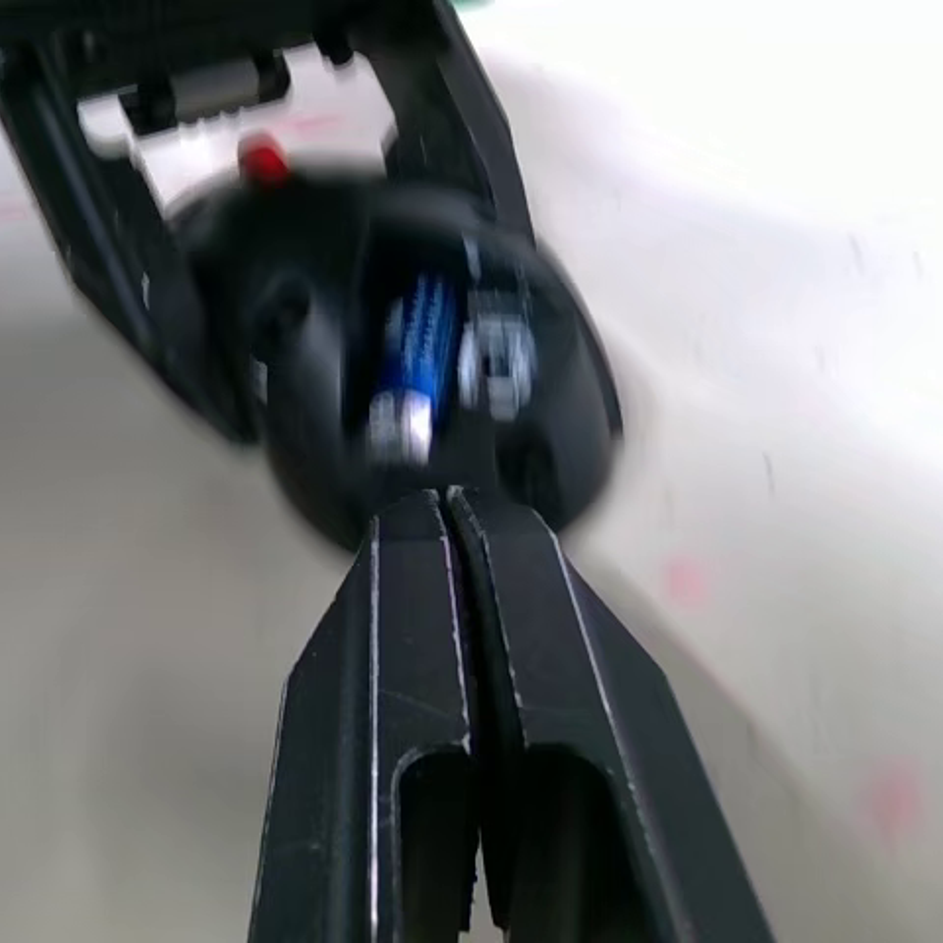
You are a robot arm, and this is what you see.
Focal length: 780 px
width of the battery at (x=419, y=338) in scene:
0.011 m.
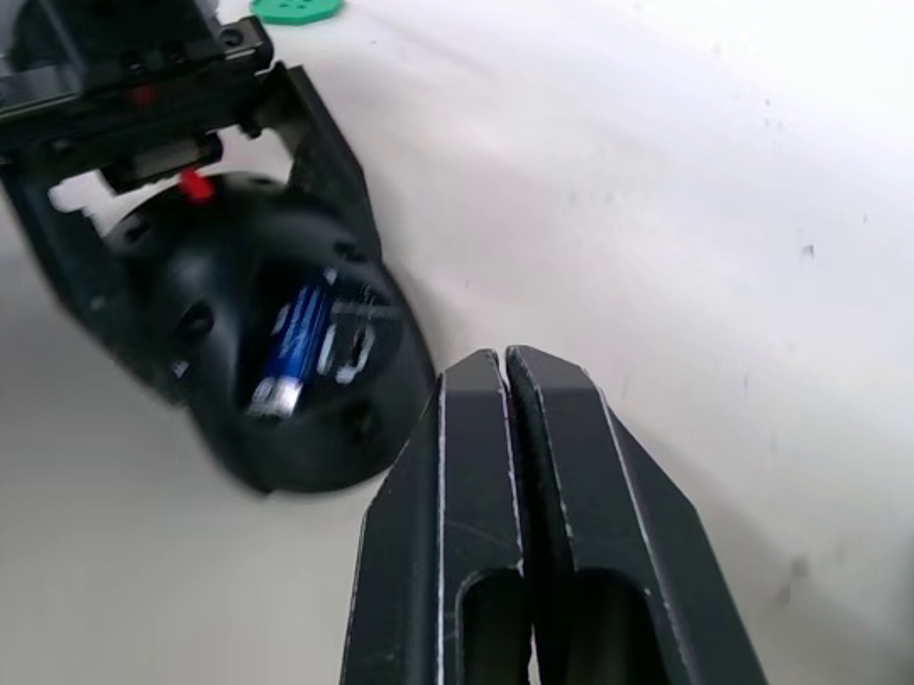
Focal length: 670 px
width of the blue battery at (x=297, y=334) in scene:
0.011 m.
